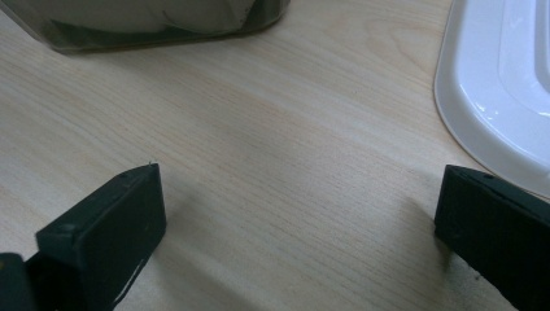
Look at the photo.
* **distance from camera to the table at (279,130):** 0.115 metres
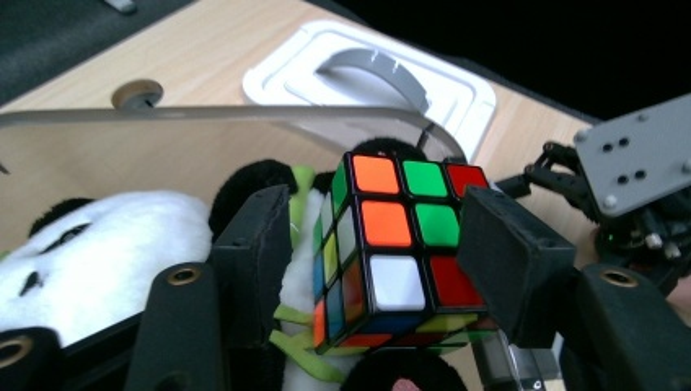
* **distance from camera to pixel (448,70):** 0.394 metres
